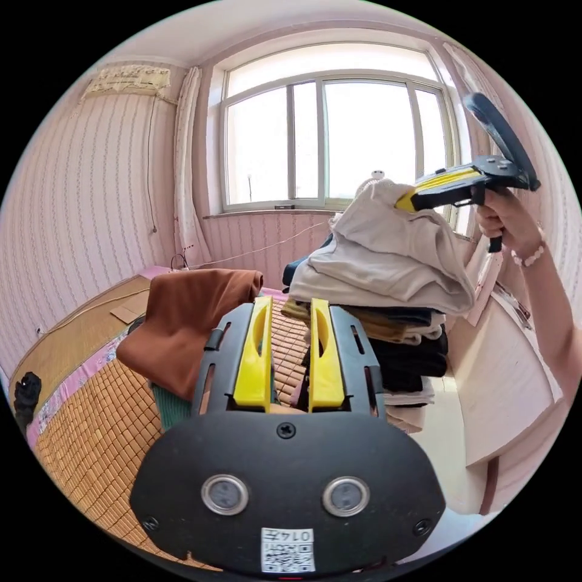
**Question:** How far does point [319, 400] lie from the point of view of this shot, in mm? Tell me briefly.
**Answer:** The camera sees point [319, 400] at a depth of 61 millimeters.

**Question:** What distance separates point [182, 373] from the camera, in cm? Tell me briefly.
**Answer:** Point [182, 373] appears at a camera distance of 23.6 centimeters.

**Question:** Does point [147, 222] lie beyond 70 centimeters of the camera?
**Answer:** yes

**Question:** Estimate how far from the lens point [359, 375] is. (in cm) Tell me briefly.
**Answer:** Point [359, 375] lies at roughly 6.9 centimeters from the camera.

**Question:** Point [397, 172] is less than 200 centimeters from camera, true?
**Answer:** yes

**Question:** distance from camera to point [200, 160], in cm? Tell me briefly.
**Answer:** In this image, the depth of point [200, 160] is roughly 125.1 centimeters.

